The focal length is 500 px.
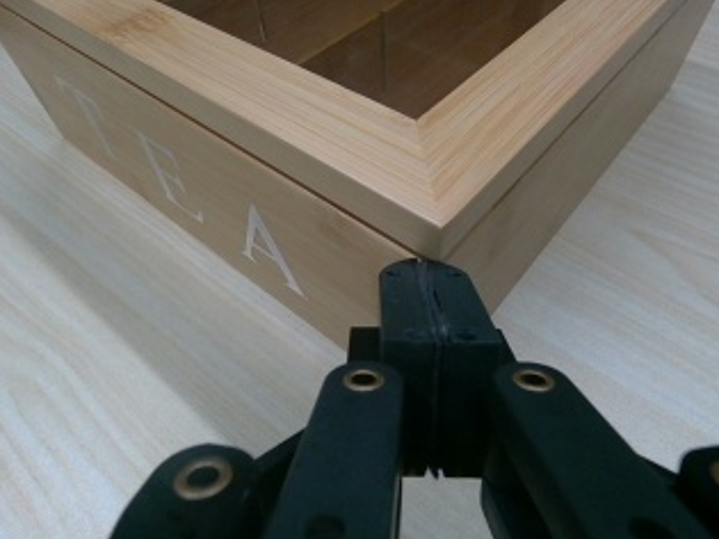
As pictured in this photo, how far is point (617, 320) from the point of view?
0.590ft

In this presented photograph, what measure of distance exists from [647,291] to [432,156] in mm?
139

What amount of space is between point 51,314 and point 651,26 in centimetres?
23.6

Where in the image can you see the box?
(238, 165)

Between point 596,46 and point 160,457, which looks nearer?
point 596,46

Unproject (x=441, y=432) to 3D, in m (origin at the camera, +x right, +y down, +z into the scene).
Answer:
(0.013, 0.026, 0.078)

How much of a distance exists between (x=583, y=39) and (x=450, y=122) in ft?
0.193

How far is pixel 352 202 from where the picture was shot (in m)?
0.093

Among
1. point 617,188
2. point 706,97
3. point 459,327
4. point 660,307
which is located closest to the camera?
point 459,327

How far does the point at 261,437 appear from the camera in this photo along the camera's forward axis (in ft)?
0.533

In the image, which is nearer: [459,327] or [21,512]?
[459,327]

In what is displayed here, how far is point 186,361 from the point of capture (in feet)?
0.593

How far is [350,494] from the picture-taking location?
51mm

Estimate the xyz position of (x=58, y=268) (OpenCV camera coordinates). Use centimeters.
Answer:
(-12.6, 0.0, 21.1)

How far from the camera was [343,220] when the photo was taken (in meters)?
0.109

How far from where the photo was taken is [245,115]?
101mm

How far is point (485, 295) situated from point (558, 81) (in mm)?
70

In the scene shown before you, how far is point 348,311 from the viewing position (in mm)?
151
